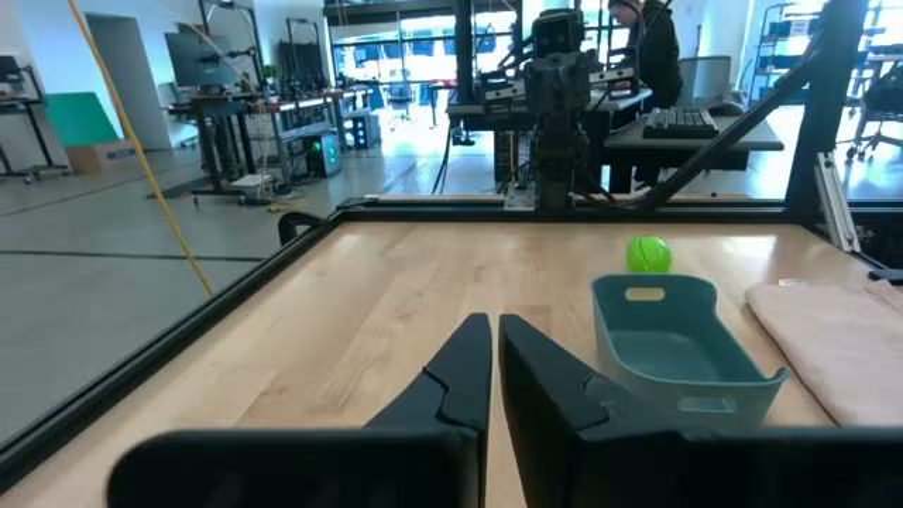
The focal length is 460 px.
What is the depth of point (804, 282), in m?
0.479
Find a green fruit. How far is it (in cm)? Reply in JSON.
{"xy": [646, 247], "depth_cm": 53.3}
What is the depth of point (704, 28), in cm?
360.0
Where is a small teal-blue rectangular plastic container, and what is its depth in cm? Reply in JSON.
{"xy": [672, 357], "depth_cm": 39.3}
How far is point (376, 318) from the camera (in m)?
0.496
